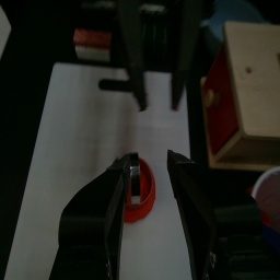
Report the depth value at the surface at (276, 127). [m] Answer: about 0.211 m
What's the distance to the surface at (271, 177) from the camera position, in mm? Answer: about 217 mm
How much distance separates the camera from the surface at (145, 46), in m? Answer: about 0.368 m
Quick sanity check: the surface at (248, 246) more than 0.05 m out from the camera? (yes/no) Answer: yes
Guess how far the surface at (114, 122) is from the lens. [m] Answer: about 0.333 m
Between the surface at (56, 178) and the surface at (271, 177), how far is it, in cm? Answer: about 31.9 cm
